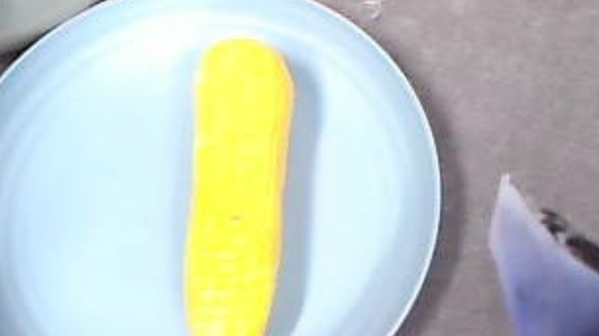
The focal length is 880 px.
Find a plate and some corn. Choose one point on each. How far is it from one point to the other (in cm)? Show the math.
Plate: pixel (44, 232), depth ~ 37.0 cm
Corn: pixel (240, 199), depth ~ 32.8 cm
Difference across the image ~ 8.3 cm
Depth difference = 37.0 - 32.8 = 4.2 cm
Total distance = sqrt(difference across the image**2 + depth difference**2) = sqrt(8.3**2 + 4.2**2) = 9.3 cm
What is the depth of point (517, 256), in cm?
10.7
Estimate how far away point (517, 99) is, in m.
0.374
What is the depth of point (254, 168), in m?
0.336
